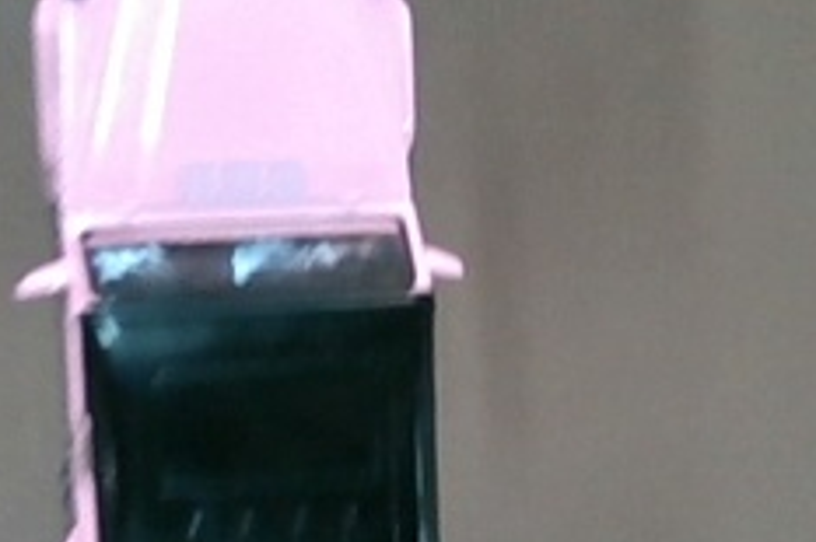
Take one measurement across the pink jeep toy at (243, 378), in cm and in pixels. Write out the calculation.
Real size ≈ 3.9 cm
Edges: (67, 400), (428, 356)
Size in the image = √((428 - 67)² + (400 - 356)²) = 364 px
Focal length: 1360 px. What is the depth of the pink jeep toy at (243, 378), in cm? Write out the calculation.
Distance from the camera = focal length × real size / size in the image = 1360 × 3.9 / 364 = 14.6 cm
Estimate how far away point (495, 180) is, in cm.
21.2
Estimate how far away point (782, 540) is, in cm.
22.6
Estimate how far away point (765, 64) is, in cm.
21.5
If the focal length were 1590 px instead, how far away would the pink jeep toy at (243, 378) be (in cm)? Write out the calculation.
Distance from the camera = focal length × real size / size in the image = 1590 × 3.9 / 364 = 17.0 cm
